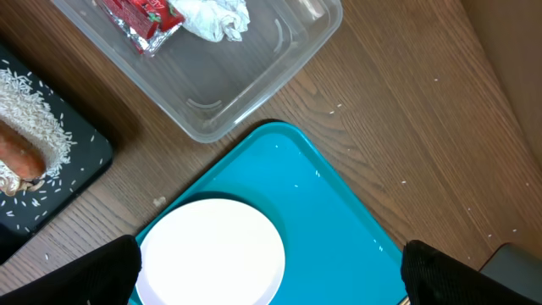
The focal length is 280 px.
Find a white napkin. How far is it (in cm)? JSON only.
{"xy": [217, 17], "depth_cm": 27.8}
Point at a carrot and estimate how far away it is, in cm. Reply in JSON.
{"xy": [21, 158], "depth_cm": 27.7}
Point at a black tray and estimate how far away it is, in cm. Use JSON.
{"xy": [91, 153], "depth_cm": 29.9}
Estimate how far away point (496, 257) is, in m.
0.485
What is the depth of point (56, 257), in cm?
31.9
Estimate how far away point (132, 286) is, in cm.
9.3
